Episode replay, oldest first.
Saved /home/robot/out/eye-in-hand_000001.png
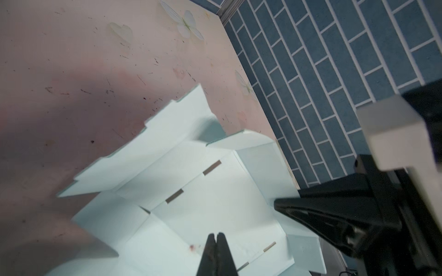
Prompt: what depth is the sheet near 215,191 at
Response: 15.9 centimeters

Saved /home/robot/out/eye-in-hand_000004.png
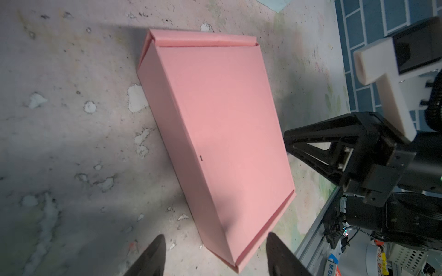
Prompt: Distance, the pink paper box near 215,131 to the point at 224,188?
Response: 3.8 centimeters

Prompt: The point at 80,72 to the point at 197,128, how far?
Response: 8.2 centimeters

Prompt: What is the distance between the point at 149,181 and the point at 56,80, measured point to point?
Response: 8.0 centimeters

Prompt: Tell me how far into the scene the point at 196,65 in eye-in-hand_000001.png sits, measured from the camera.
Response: 35.7 centimeters

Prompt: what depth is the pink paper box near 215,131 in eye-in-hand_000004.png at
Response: 11.0 centimeters

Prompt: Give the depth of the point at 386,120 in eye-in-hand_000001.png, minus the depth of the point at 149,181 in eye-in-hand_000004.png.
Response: -3.6 centimeters

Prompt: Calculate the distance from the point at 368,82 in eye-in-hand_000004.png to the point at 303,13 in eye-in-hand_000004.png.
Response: 27.2 centimeters

